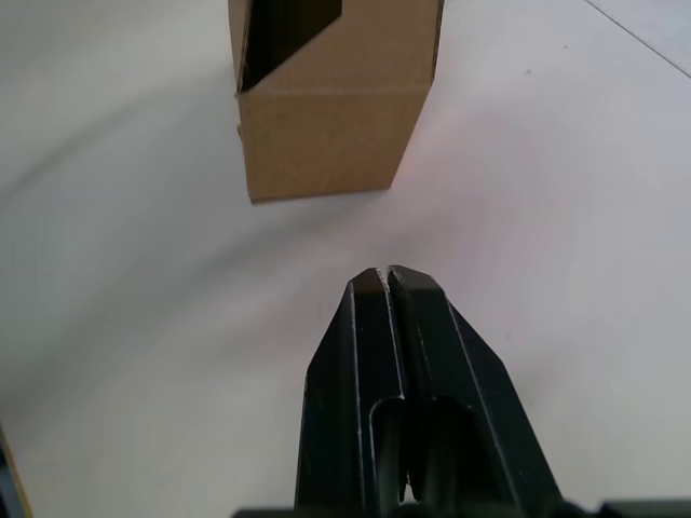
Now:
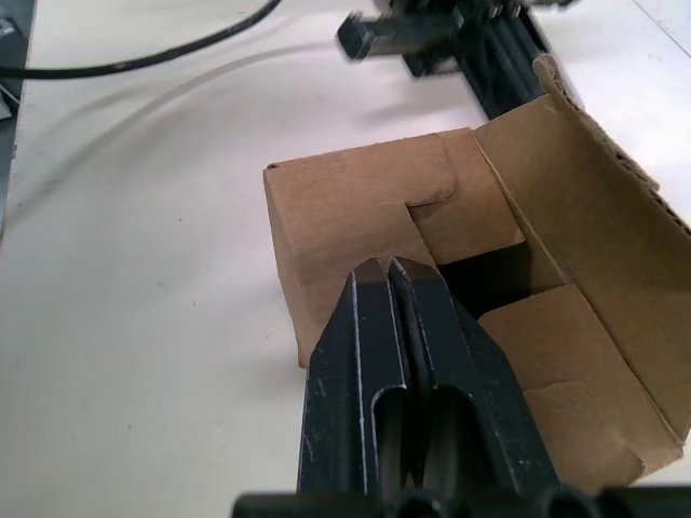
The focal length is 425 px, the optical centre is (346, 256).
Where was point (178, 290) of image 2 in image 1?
[98, 150]
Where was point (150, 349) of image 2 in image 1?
[91, 192]
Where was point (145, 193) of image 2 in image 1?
[40, 92]
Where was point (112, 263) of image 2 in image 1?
[34, 147]
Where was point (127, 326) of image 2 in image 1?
[66, 183]
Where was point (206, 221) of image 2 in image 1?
[103, 98]
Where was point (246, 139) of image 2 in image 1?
[115, 32]
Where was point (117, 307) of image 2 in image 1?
[51, 174]
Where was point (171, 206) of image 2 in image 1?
[68, 95]
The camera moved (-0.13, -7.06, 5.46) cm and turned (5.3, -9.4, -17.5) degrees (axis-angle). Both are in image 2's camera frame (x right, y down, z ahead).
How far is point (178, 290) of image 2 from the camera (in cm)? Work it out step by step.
Same point in image 1: (98, 150)
Lens distortion: small
With the camera's turn undone = (98, 150) rotated by (-5.3, 9.4, 17.5) degrees = (220, 143)
Disparity in y = 143 − 290 = -147 px
Pixels from centre = 143 − 256 = -113 px
Depth = (focal length × move down − pixels from centre × move ahead) / disparity = (425 × (-7.06) − (-113) × 5.46) / (-147) = (-3000.5 − (-616.98)) / (-147) = -2383.52 / (-147) = 16.2 cm
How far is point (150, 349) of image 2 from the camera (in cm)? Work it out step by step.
Same point in image 1: (91, 192)
Lens distortion: small
With the camera's turn undone = (91, 192) rotated by (-5.3, 9.4, 17.5) degrees = (202, 178)
Disparity in y = 178 − 349 = -171 px
Pixels from centre = 178 − 256 = -78 px
Depth = (focal length × move down − pixels from centre × move ahead) / disparity = (425 × (-7.06) − (-78) × 5.46) / (-171) = (-3000.5 − (-425.88)) / (-171) = -2574.62 / (-171) = 15.1 cm
